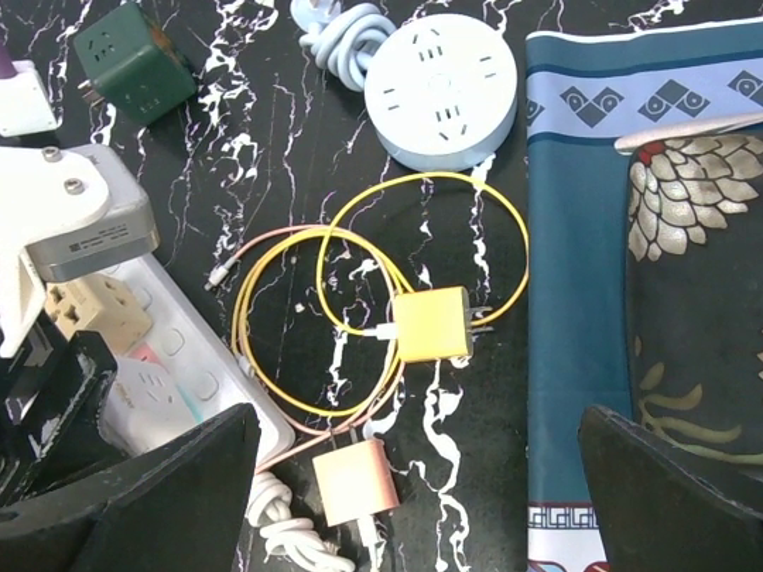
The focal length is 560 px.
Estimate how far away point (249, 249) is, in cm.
40.4
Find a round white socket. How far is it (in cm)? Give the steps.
Position in the image: (441, 81)
Endpoints: (365, 92), (516, 92)
Apparent size = 516 - 365 = 151 px
Actual size ≈ 9.9 cm
Distance = focal length · actual size / apparent size = 560 · 9.9 / 151 = 36.7 cm
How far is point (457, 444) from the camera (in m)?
0.343
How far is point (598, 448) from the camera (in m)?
0.133
